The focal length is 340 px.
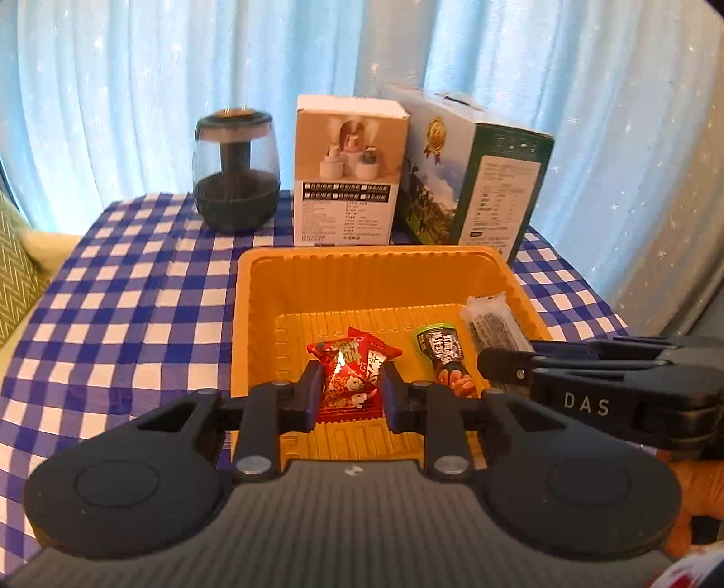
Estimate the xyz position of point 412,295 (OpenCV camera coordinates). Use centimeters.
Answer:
(6.5, 0.9, 36.3)

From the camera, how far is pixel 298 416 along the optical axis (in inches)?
3.63

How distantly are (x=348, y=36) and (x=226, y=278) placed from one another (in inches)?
21.58

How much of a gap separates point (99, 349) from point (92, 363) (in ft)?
0.062

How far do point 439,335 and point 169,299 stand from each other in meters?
0.295

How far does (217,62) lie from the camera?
535 millimetres

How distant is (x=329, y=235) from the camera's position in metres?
0.454

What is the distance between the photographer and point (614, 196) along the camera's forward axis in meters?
0.644

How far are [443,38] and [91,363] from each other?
782 mm

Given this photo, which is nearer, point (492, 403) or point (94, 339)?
point (492, 403)

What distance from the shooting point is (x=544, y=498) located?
4.4 centimetres

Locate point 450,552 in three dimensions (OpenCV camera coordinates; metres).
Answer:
(0.015, 0.041, 0.038)

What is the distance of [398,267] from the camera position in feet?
1.116

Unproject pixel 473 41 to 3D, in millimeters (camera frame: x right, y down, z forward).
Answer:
(235, -476, 498)

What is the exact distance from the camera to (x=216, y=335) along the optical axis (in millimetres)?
317

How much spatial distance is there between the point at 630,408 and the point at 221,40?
76.8cm

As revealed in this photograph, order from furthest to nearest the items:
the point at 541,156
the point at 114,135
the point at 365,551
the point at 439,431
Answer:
the point at 114,135 → the point at 541,156 → the point at 439,431 → the point at 365,551

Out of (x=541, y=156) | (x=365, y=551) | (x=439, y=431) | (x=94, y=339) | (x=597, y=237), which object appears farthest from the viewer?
(x=597, y=237)

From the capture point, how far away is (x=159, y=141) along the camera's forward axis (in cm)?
66.4

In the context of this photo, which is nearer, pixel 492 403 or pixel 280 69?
pixel 492 403

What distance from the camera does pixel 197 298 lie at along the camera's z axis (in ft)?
1.156

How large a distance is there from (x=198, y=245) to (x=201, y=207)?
5.4 centimetres

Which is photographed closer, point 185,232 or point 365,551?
point 365,551
